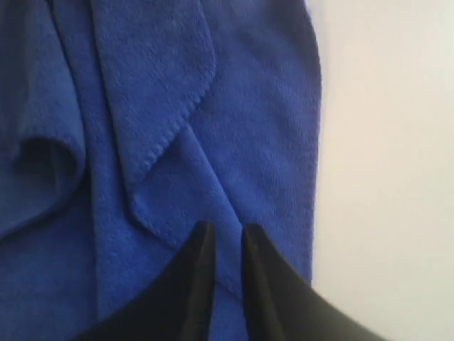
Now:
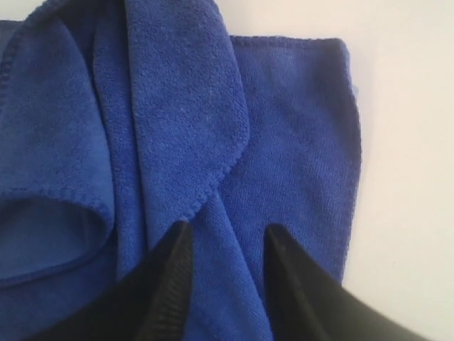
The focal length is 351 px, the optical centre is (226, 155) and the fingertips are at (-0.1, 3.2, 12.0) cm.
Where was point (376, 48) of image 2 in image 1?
out of view
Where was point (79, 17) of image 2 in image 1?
out of view
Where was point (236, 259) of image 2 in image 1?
[213, 186]
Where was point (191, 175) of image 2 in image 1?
[163, 106]
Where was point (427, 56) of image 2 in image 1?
out of view
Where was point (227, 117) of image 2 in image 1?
[192, 47]
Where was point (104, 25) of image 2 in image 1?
out of view
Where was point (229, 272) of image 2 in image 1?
[207, 197]
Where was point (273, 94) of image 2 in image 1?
[235, 28]
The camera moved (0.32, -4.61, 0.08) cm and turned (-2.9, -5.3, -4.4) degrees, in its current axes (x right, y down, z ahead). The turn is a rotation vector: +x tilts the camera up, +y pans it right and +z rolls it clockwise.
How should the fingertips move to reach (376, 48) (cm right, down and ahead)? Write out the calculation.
Same point in image 1: out of view, so can't triangulate
Estimated depth ~ 18.2 cm
Right of the camera = (x - centre x) * depth / focal length = (376 - 226) * 18.2 / 351 = 7.8 cm
Down from the camera = (y - centre y) * depth / focal length = (48 - 155) * 18.2 / 351 = -5.5 cm
From the fingertips = (right, down, depth) - fingertips = (7.8, -5.5, 18.2) - (-0.1, 3.2, 12.0) = (7.9, -8.7, 6.2) cm
Is that point where the fingertips would close? no
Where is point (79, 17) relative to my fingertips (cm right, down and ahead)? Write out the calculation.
Same point in image 1: out of view, so can't triangulate
Estimated depth ~ 19.9 cm
Right of the camera ~ -8.2 cm
Down from the camera ~ -7.7 cm
From the fingertips = (right, down, depth) - fingertips = (-8.2, -7.7, 19.9) - (-0.1, 3.2, 12.0) = (-8.1, -10.9, 7.9) cm
Is that point where the fingertips would close? no
